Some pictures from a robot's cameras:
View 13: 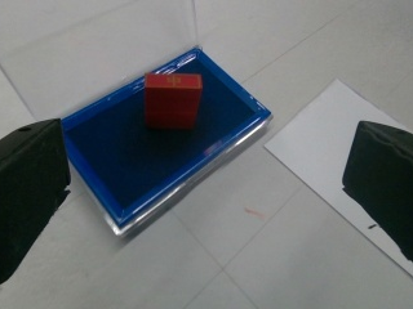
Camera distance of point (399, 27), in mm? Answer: Somewhere near 314 millimeters.
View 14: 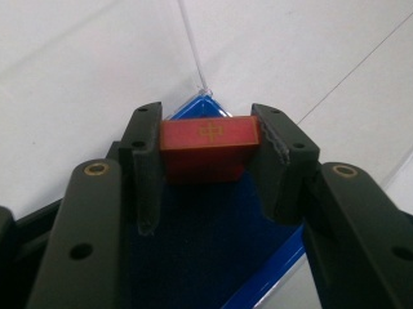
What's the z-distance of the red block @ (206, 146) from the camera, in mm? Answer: Depth: 98 millimeters.
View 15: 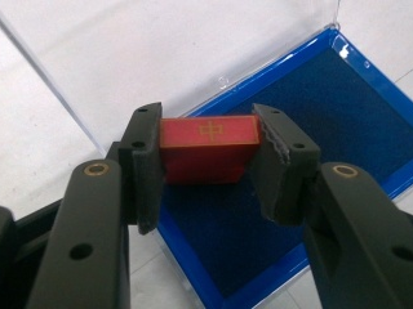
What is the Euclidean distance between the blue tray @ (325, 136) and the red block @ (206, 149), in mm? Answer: About 66 millimeters, straight-line.
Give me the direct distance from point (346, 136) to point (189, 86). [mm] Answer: I'd say 83 millimeters.
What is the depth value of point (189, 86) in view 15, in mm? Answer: Roughly 157 millimeters.
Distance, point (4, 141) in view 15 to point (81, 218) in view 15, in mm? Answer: I'd say 120 millimeters.
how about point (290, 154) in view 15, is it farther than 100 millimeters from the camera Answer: No.
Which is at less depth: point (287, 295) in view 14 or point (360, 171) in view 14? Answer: Looks like point (360, 171) in view 14.
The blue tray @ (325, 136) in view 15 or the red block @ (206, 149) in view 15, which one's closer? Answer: The closer one is the red block.
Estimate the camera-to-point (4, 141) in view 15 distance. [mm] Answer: 144 millimeters, roughly.
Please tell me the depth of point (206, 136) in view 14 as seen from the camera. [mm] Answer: Somewhere near 100 millimeters.
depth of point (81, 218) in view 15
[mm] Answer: It's 58 millimeters away.
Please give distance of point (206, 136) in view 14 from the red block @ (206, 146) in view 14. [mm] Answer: Best guess: 4 millimeters.
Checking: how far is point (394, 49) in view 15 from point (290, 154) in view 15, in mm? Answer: Straight line: 135 millimeters.
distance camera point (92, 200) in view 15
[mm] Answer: Maybe 64 millimeters.
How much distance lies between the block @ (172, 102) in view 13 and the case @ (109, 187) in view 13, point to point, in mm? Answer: approx 63 millimeters
